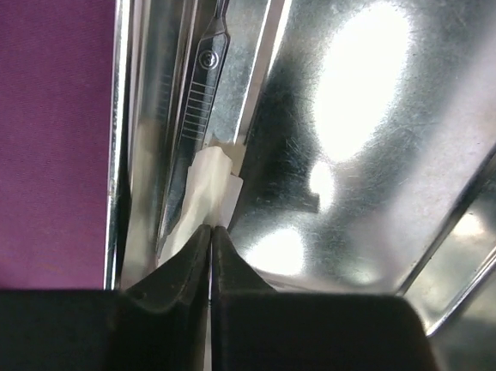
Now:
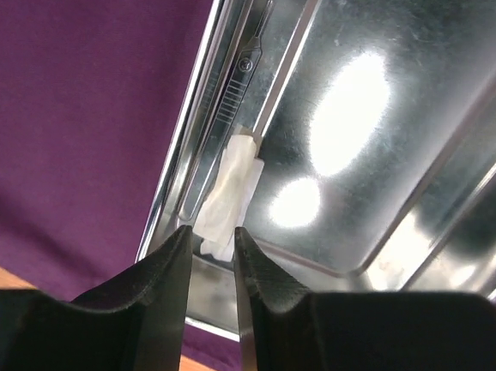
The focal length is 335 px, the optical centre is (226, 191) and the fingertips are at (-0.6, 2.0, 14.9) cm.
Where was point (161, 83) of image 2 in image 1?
[103, 98]
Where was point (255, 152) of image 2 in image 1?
[231, 168]
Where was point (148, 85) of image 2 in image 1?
[88, 102]
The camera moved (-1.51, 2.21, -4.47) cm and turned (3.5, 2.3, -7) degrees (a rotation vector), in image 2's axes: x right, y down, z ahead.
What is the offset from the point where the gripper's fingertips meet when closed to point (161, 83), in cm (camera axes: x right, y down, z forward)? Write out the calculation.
In image 1: (103, 98)
Lens distortion: small
Without the rotation = (103, 98) rotated by (-3.5, -2.3, 7) degrees = (101, 103)
Disparity in x = 101 − 161 = -60 px
Pixels from centre = 101 − 226 = -125 px
Depth = (focal length × move right − pixels from centre × move ahead) / disparity = (335 × (-1.51) − (-125) × (-4.47)) / (-60) = (-505.85 − 558.75) / (-60) = -1064.6 / (-60) = 17.7 cm
Right of the camera = (x − centre x) × depth / focal length = (161 − 226) × 17.7 / 335 = -3.4 cm
Down from the camera = (y − centre y) × depth / focal length = (83 − 191) × 17.7 / 335 = -5.7 cm
From the fingertips = (right, down, depth) − fingertips = (-3.4, -5.7, 17.7) − (-0.6, 2.0, 14.9) = (-2.8, -7.7, 2.8) cm
If I closed now, would that point be between the fingertips? no
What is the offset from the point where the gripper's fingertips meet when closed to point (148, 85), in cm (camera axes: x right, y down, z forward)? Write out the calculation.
In image 1: (88, 102)
Lens distortion: small
Without the rotation = (88, 102) rotated by (-3.5, -2.3, 7) degrees = (85, 105)
Disparity in x = 85 − 148 = -63 px
Pixels from centre = 85 − 226 = -141 px
Depth = (focal length × move right − pixels from centre × move ahead) / disparity = (335 × (-1.51) − (-141) × (-4.47)) / (-63) = (-505.85 − 630.27) / (-63) = -1136.12 / (-63) = 18.0 cm
Right of the camera = (x − centre x) × depth / focal length = (148 − 226) × 18.0 / 335 = -4.2 cm
Down from the camera = (y − centre y) × depth / focal length = (85 − 191) × 18.0 / 335 = -5.7 cm
From the fingertips = (right, down, depth) − fingertips = (-4.2, -5.7, 18.0) − (-0.6, 2.0, 14.9) = (-3.6, -7.7, 3.1) cm
If I closed now, would that point be between the fingertips? no
